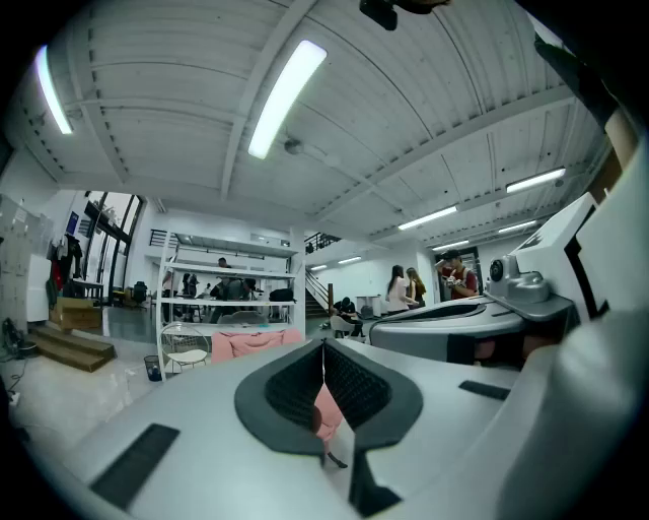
### Need to know the nearer one: the point at <316, 122> or the point at <296, 161>.
The point at <316, 122>, I think.

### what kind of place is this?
it's a big indoor workspace with a high white ceiling, shelves and a few people around.

### Depth reading at the point at <226, 245>?
The camera is 2.10 m from the point at <226, 245>.

### From where this photo was taken, how far away is the point at <189, 203>?
Estimated at 2.17 m.

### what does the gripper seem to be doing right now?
it doesn't seem to be holding anything, just pointing toward something pink, so the task isn't clear.

### Which is the far one, the point at <404, 235> or the pink armchair at <248, 343>?
Probably the point at <404, 235>.

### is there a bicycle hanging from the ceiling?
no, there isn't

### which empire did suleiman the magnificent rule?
he ruled the ottoman empire.

